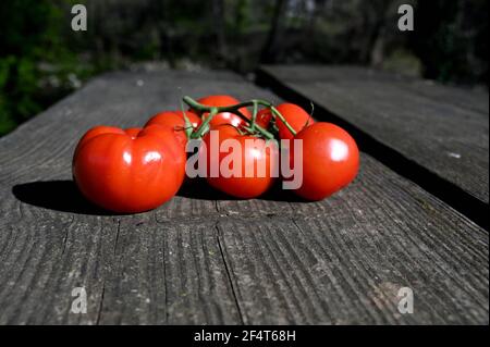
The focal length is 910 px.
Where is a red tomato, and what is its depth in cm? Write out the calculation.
Location: (129, 168)
Edge pixels: (73, 169), (184, 166)
Size in pixels = √((184 - 73)² + (169 - 166)²) = 111 px
Real size ≈ 7.1 cm
Distance from the camera = focal length × real size / size in pixels = 910 × 7.1 / 111 = 58.2 cm
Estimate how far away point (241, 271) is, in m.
0.51
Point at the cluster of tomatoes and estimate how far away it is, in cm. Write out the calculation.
Location: (167, 157)
Edge pixels: (73, 163), (354, 141)
Size in pixels = √((354 - 73)² + (163 - 141)²) = 282 px
Real size ≈ 18.7 cm
Distance from the camera = focal length × real size / size in pixels = 910 × 18.7 / 282 = 60.3 cm
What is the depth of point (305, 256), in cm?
52.3
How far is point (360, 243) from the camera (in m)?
0.54
